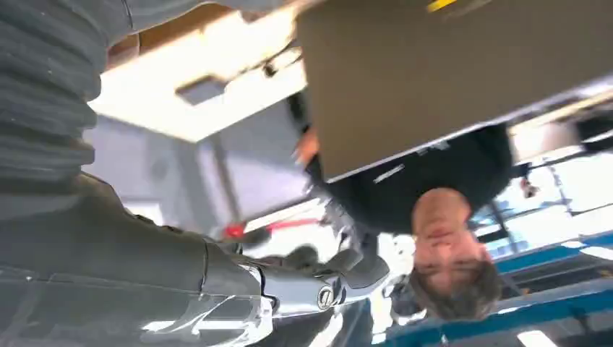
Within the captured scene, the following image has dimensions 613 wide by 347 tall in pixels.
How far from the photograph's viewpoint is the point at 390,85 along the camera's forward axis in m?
0.264

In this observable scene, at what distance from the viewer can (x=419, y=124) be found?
245mm

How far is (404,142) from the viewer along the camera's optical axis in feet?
0.806

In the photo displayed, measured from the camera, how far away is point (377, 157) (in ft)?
0.823

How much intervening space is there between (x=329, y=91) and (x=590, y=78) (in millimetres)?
187

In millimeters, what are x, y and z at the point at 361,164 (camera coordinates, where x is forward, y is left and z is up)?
(255, -44, 9)

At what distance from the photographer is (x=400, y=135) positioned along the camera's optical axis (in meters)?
0.249

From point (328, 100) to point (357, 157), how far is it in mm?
64

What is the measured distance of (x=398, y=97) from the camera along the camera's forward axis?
25.8 cm

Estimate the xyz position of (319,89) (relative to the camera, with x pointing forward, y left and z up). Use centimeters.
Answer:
(29.4, -1.2, 8.2)

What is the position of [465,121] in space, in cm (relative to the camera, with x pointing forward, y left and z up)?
(23.0, -11.7, 4.0)

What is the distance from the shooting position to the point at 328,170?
0.265 meters

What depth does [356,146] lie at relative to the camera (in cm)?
26.2

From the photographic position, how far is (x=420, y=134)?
24.2 centimetres
